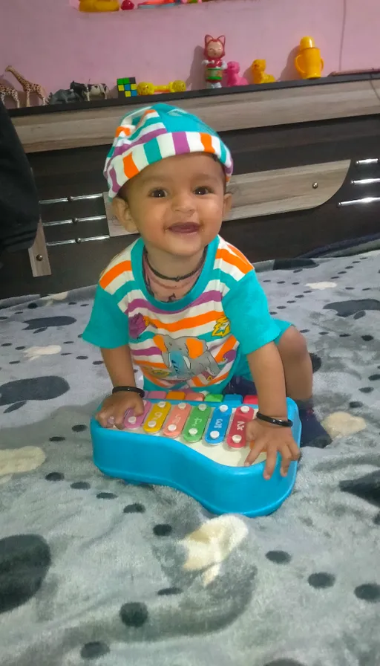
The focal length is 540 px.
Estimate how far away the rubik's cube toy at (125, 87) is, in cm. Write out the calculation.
Opposite edges: (116, 87), (137, 87)
Physical span ~ 7.1 cm
Span in the image = 137 - 116 = 21 px
Depth = focal length * physical span / span in the image = 540 * 7.1 / 21 = 182.6 cm
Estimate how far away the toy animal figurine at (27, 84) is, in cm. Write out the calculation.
Opposite edges: (7, 66), (31, 105)
Physical span ~ 15.9 cm
Span in the image = sqrt((31 - 7)**2 + (105 - 66)**2) = 46 px
Depth = focal length * physical span / span in the image = 540 * 15.9 / 46 = 186.7 cm
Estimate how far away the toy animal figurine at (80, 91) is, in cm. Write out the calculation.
Opposite edges: (71, 82), (89, 100)
Physical span ~ 8.6 cm
Span in the image = sqrt((89 - 71)**2 + (100 - 82)**2) = 25 px
Depth = focal length * physical span / span in the image = 540 * 8.6 / 25 = 185.8 cm
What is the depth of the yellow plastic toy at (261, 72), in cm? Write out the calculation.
Opposite edges: (251, 79), (275, 79)
Physical span ~ 9.3 cm
Span in the image = 275 - 251 = 24 px
Depth = focal length * physical span / span in the image = 540 * 9.3 / 24 = 209.2 cm
